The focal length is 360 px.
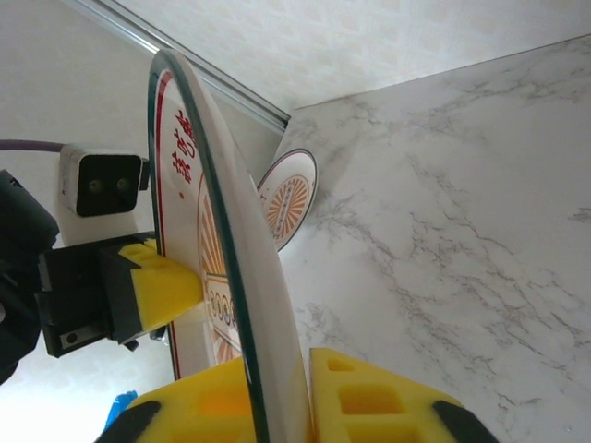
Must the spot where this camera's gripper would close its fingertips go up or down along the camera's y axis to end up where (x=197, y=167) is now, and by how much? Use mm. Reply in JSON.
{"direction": "up", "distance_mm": 61}

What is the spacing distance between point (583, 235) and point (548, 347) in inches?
3.37

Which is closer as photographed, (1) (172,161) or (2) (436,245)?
(1) (172,161)

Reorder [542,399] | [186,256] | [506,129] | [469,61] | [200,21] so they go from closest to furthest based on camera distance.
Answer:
[186,256] → [542,399] → [506,129] → [469,61] → [200,21]

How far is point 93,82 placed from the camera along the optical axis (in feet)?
2.048

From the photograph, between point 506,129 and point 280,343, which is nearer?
point 280,343

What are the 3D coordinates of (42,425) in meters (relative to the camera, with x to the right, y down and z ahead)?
(-0.459, 0.366, 0.655)

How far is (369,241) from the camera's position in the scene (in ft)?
1.436

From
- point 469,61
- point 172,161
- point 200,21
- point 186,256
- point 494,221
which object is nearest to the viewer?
point 172,161

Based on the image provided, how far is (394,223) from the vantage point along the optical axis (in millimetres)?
415

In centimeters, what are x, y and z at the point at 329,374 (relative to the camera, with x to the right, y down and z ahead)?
(0.7, 3.1, 7.4)

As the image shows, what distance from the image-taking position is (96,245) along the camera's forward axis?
0.229 meters

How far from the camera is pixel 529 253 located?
0.946 feet

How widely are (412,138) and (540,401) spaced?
0.985 ft

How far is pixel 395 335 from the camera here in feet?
1.180

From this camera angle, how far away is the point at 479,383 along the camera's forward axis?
0.928ft

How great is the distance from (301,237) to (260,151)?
0.315 metres

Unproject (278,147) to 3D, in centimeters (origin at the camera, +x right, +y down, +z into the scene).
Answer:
(-3.4, -15.8, 74.4)

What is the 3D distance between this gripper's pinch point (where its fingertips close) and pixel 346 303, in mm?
346

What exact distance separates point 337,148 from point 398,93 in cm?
12.0

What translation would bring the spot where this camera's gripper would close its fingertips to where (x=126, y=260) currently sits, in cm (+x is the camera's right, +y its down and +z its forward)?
(-9.6, -1.5, 11.2)

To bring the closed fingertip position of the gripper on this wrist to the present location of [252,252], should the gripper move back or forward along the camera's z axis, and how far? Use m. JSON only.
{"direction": "back", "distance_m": 0.032}

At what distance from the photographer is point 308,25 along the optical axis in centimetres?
45.5

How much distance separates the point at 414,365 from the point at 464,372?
49 mm

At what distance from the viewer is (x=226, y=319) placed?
160mm

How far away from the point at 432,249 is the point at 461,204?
0.052 m

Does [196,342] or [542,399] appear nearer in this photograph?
[196,342]
